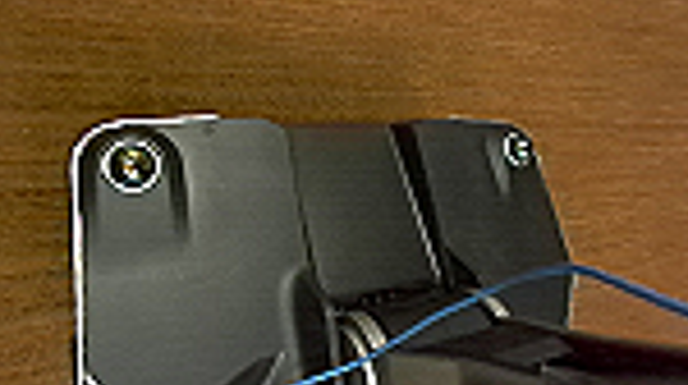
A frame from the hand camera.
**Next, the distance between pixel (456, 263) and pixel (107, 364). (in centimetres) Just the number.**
40.9

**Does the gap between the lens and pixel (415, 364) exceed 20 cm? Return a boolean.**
True

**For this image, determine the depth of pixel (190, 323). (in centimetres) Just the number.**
41.3

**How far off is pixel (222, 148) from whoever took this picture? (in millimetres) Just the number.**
472

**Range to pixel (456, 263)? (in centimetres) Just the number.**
55.2

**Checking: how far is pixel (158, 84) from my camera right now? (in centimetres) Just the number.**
63.3

